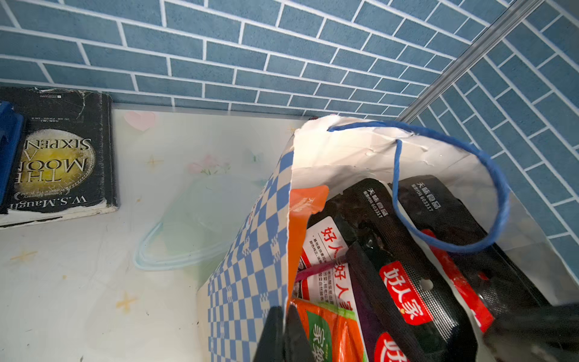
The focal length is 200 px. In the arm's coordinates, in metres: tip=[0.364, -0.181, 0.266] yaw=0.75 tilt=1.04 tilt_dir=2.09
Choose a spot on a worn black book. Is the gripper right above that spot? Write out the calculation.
Worn black book: pixel (63, 184)
Spot straight below the gripper: (220, 317)
Offset right in the image ~ -0.242 m
Offset up in the image ~ 0.153 m
Image right, in the arm's axes = (cos(yaw), sin(yaw)) = (cos(0.75), sin(0.75)) = (0.732, 0.682)
Image up, in the arm's axes = (-sin(yaw), cos(yaw)) = (-0.682, 0.732)
Move = offset right * image right + offset up * image up = -0.242 * (0.732, 0.682) + 0.153 * (-0.682, 0.732) = (-0.281, -0.053) m
Target = tip + move = (0.364, -0.181) + (-0.281, -0.053) = (0.083, -0.234) m
Length of the move = sqrt((-0.281)**2 + (-0.053)**2) = 0.286 m
Lined up (within 0.02 m)? 0.286 >= 0.02, so no
